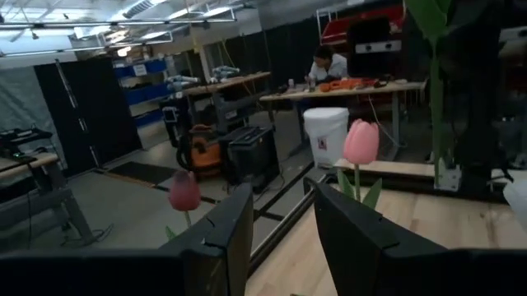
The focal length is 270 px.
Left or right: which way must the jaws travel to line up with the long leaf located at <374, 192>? That's right.
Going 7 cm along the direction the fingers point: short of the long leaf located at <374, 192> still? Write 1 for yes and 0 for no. 1
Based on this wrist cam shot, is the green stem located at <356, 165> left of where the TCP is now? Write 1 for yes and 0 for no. 0
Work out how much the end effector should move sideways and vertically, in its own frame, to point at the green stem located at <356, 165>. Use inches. The gripper should go 3.4 in right and 2.3 in down.
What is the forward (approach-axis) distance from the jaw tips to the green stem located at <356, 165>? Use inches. 6.7 in more.
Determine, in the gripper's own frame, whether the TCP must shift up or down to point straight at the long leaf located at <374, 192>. In the tool frame, the vertical direction toward the long leaf located at <374, 192> is down.
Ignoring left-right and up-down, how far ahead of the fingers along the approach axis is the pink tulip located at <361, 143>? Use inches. 6.3 in along the approach axis.
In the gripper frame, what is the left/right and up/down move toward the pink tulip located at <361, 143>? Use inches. Shift 3.4 in right and 1.2 in down.
